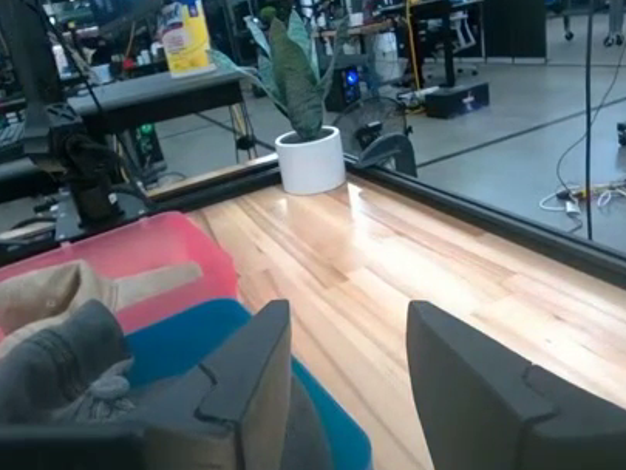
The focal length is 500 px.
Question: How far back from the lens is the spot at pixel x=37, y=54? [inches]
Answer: Approx. 23.8 in.

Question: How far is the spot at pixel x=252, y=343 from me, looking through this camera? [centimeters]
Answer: Approx. 8.0 cm.

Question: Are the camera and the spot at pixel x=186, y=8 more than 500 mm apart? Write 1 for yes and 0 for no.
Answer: 1

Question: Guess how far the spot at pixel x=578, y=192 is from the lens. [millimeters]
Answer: Approx. 2430 mm.

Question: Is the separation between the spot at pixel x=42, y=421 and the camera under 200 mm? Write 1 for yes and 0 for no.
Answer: 0

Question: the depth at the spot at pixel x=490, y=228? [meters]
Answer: Approx. 0.508 m.

